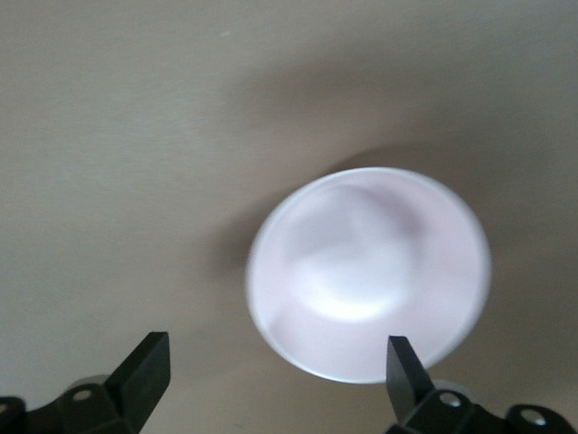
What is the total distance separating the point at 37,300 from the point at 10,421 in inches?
6.68

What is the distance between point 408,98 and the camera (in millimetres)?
206

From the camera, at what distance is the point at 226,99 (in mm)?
209

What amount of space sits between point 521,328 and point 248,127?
0.702ft

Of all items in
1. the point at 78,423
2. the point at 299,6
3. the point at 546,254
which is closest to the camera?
the point at 78,423

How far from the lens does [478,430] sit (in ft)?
0.323

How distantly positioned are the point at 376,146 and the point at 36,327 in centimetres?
24.3

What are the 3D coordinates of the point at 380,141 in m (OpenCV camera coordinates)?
(0.052, -0.042, 0.213)

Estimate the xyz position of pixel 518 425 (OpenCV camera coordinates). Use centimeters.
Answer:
(5.8, 5.2, 9.4)

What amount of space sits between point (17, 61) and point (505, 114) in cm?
26.6

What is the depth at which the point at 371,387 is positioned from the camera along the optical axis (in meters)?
0.258

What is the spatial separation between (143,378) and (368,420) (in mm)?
191

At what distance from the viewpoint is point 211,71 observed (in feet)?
0.674

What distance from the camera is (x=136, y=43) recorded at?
0.203 m

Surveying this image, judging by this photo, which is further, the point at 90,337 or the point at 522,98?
the point at 90,337

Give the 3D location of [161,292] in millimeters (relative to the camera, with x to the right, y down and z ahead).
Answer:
(-79, 47, 242)

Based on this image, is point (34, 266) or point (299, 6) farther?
point (34, 266)

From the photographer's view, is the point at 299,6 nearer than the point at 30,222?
Yes

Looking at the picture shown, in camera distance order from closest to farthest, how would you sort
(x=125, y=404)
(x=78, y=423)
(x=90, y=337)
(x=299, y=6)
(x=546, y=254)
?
(x=78, y=423) < (x=125, y=404) < (x=299, y=6) < (x=546, y=254) < (x=90, y=337)

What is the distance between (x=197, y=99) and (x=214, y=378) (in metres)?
0.179

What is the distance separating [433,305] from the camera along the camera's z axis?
0.213m

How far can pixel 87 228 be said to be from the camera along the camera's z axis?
0.232 m

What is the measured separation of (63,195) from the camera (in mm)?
227
